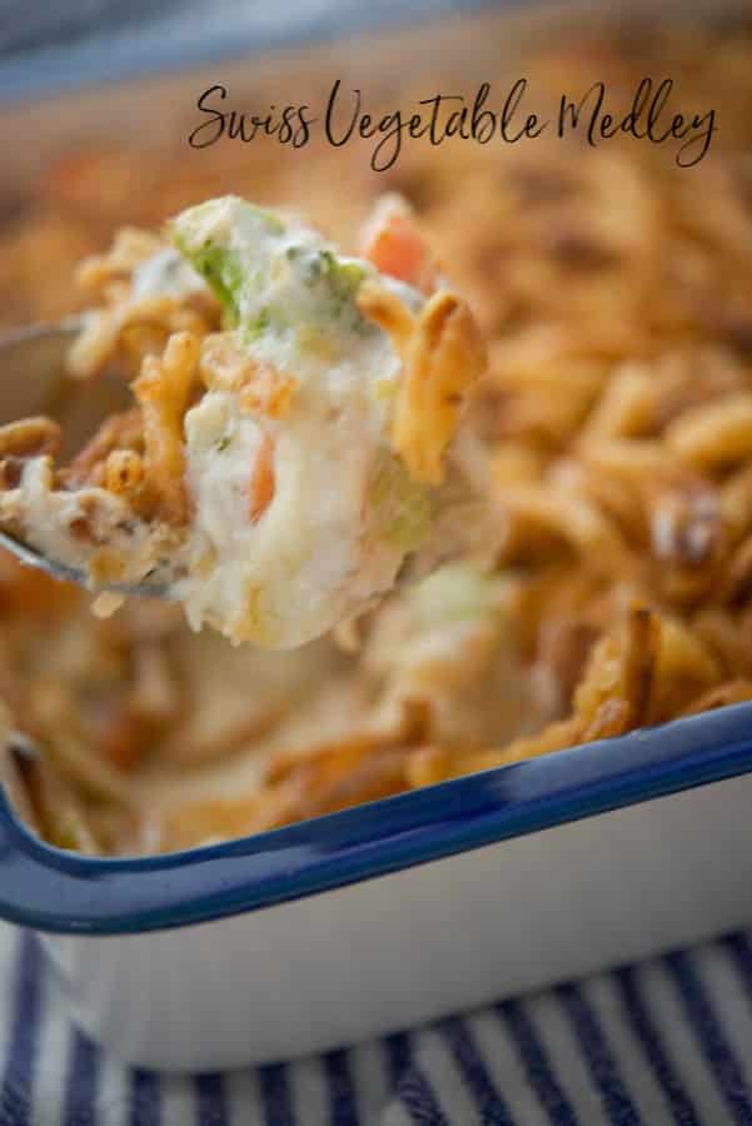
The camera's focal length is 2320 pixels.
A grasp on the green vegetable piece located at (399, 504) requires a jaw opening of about 11 mm.
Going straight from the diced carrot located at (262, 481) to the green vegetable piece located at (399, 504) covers 30 mm.
